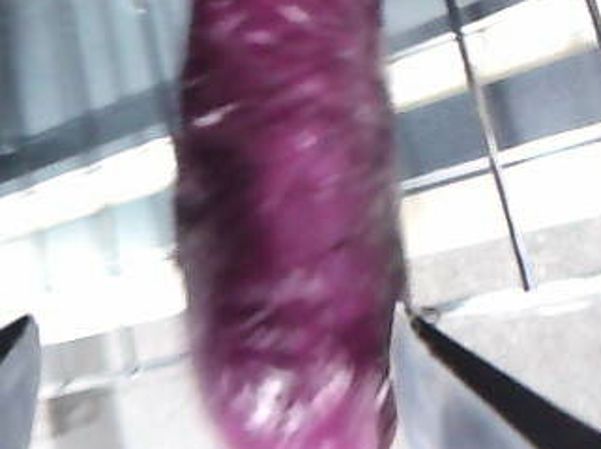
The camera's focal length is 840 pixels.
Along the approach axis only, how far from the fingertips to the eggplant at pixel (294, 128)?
1.5 centimeters

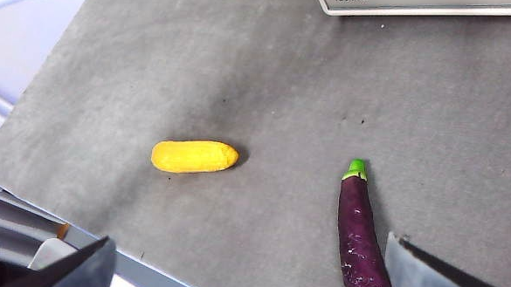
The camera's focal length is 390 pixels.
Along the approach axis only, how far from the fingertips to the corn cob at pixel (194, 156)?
36.9 centimeters

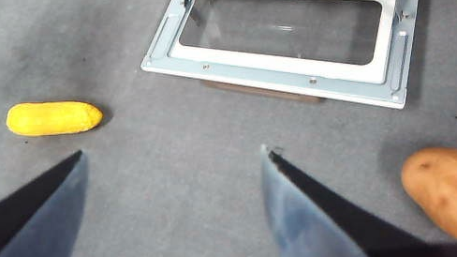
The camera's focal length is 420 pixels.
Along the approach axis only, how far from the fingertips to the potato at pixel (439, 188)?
18.6 centimeters

